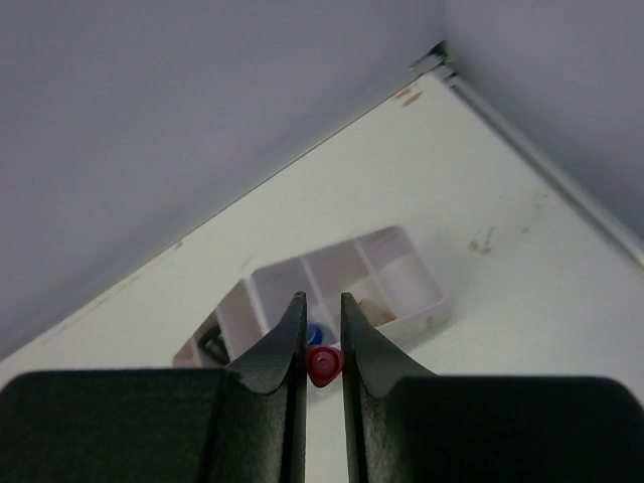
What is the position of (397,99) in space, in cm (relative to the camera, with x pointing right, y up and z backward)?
(9.6, 21.0, -55.6)

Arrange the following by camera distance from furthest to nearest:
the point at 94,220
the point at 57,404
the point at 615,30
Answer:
1. the point at 94,220
2. the point at 615,30
3. the point at 57,404

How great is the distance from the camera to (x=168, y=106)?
0.470 metres

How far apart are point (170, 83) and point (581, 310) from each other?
0.496 metres

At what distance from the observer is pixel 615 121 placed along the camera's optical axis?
0.351m

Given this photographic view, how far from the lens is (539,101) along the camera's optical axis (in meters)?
0.438

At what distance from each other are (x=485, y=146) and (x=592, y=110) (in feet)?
0.405

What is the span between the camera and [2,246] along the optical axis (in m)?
0.517

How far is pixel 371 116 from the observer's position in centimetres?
56.1

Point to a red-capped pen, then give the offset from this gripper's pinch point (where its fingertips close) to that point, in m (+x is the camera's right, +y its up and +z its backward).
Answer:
(322, 365), offset (-0.001, -0.018, 0.031)

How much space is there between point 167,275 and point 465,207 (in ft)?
1.395

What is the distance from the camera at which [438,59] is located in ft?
1.903

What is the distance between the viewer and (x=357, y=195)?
20.37 inches

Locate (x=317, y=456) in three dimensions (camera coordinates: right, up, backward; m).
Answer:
(-0.013, -0.217, -0.410)

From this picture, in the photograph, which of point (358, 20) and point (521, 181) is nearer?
point (521, 181)

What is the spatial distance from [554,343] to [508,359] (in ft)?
0.147

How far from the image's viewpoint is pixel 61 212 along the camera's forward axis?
518mm

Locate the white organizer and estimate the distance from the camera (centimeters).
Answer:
(423, 320), 37.5 centimeters

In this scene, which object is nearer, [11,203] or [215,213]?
[11,203]
